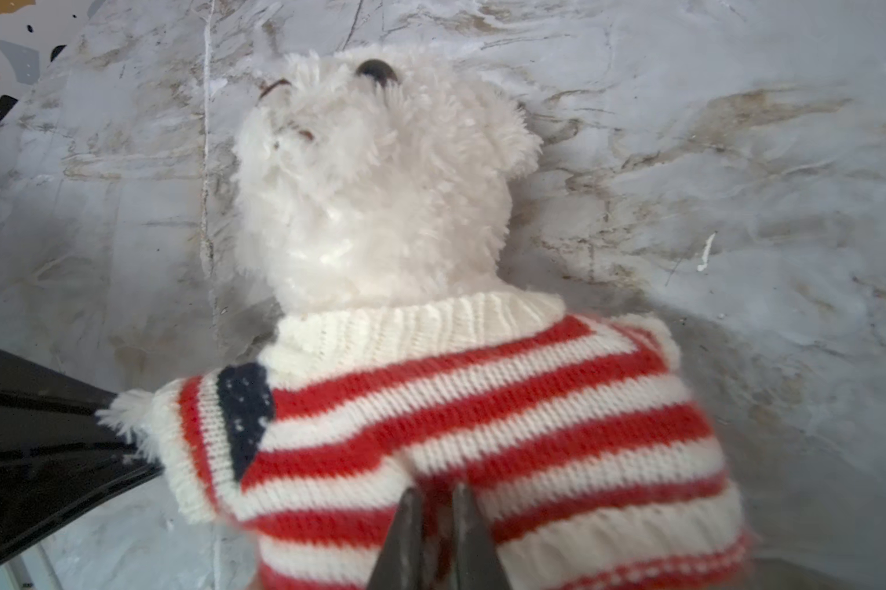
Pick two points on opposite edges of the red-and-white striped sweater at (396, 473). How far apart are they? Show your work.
True size ≈ 15.8 cm
Edge pixels: (178, 500), (714, 436)
Size in pixels = √((714 - 178)² + (500 - 436)²) = 540 px
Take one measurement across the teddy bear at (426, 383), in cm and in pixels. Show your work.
True size ≈ 13.4 cm
Edge pixels: (192, 520), (564, 304)
Size in pixels = √((564 - 192)² + (520 - 304)²) = 430 px
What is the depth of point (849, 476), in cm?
13.7
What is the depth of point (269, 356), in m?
0.130
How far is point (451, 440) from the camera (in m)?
0.103
